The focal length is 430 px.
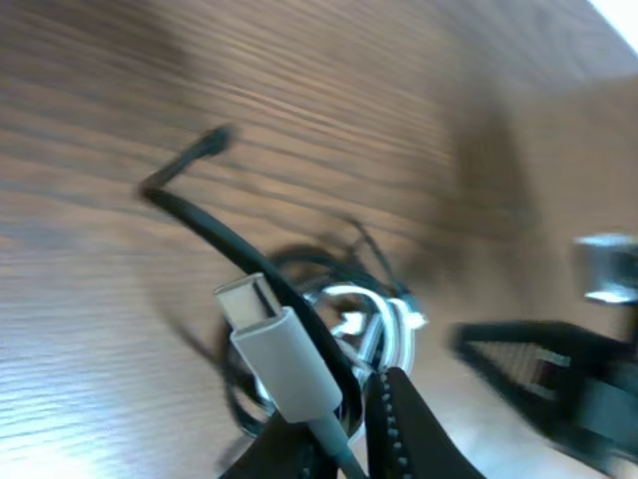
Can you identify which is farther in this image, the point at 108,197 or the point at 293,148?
the point at 293,148

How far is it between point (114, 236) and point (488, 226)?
1.105 feet

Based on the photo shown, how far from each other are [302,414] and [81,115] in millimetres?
190

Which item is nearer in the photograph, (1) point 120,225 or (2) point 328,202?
(1) point 120,225

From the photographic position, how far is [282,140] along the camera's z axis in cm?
26.9

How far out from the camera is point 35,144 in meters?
0.194

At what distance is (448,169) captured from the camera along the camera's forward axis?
0.375m

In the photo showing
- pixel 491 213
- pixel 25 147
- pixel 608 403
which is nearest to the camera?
pixel 25 147

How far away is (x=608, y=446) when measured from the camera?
20.9 centimetres

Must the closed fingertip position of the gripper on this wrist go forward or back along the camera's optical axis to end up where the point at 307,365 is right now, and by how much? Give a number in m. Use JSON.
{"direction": "back", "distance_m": 0.028}

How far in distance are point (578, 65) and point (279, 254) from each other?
1.700ft

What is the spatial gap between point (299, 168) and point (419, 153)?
4.79 inches

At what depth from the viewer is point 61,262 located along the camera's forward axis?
0.201 metres

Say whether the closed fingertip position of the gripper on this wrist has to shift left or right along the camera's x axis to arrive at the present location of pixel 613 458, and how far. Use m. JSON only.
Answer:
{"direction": "right", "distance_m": 0.144}

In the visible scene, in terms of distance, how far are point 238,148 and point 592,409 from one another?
242mm

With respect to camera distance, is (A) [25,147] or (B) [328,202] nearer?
(A) [25,147]

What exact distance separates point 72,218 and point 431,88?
0.282 metres

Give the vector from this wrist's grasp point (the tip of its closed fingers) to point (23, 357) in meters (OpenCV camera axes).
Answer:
(-0.133, 0.017, 0.099)

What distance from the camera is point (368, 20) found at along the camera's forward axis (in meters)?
0.310

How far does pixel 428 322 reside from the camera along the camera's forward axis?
366 mm

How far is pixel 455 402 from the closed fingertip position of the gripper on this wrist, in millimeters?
345

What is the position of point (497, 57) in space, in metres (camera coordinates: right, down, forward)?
(0.180, -0.182, 0.419)

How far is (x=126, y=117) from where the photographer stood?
8.47 inches

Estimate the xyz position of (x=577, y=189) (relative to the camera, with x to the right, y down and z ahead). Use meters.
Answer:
(0.350, -0.068, 0.556)

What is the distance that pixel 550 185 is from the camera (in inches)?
19.89

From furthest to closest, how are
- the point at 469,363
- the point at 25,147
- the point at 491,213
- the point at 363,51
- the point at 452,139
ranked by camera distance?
the point at 491,213
the point at 452,139
the point at 363,51
the point at 469,363
the point at 25,147

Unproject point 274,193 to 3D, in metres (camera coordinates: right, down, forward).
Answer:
(-0.027, -0.028, 0.267)
